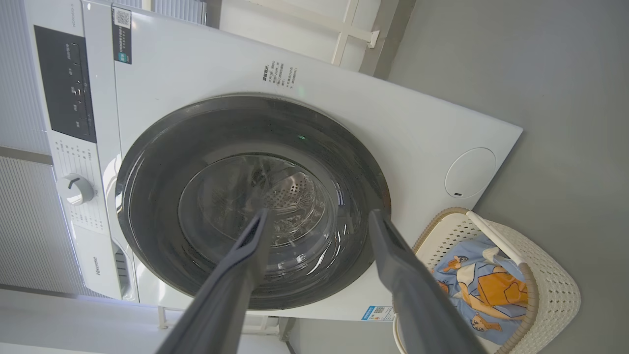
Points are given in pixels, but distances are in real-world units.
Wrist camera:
**Question:** The point at (x=421, y=109) to the point at (x=444, y=194), how far? Round it.
**Answer:** about 7 in

**Question:** How far off is the point at (x=444, y=194) from whoever took this picture? Round it.
**Answer:** about 19 in

**Question:** the depth at the point at (x=214, y=68)? Round it.
**Answer:** about 13 in

